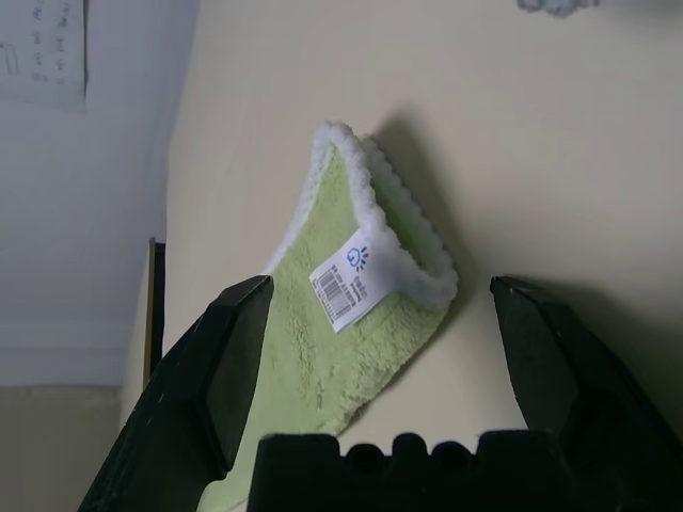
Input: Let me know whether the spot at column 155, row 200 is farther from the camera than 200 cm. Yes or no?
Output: no
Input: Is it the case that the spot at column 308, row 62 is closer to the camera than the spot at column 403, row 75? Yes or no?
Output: no
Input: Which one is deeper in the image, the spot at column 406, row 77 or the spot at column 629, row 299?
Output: spot at column 406, row 77
